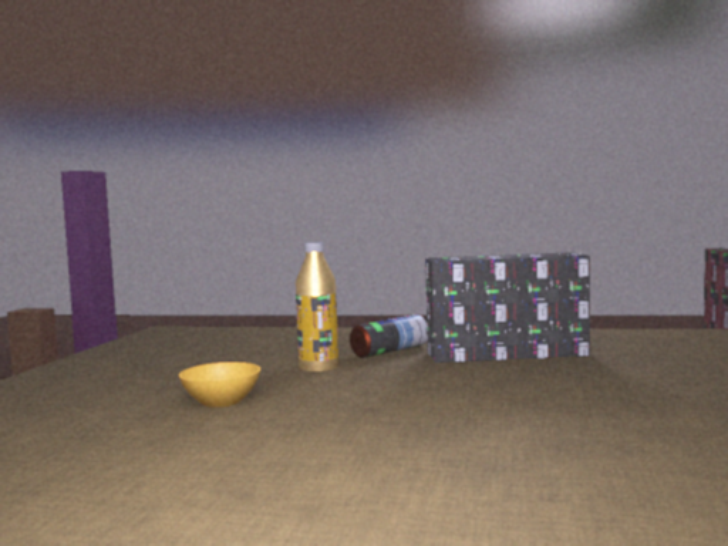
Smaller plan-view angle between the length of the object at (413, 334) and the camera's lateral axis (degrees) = 39°
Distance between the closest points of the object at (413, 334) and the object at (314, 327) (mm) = 42mm
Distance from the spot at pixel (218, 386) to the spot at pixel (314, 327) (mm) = 222mm
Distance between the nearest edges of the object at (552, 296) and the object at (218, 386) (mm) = 285mm
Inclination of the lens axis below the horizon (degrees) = 6°
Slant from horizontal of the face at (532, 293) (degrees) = 90°
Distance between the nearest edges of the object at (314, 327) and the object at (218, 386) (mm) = 128mm
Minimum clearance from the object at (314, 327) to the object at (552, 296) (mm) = 145mm
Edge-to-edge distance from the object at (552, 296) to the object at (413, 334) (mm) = 24mm
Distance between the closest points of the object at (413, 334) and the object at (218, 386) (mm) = 223mm
